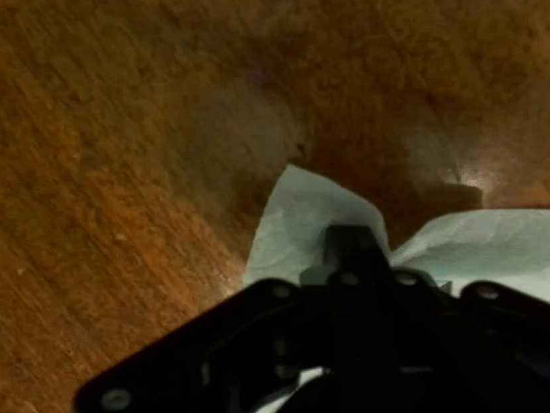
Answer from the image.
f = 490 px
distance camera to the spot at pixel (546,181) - 0.165 meters.
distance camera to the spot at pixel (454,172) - 0.166 meters.
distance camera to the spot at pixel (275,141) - 0.167 meters.
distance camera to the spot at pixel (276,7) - 0.156 meters.
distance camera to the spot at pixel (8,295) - 0.189 meters.
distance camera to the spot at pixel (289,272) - 0.175 meters.
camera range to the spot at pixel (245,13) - 0.157 meters.
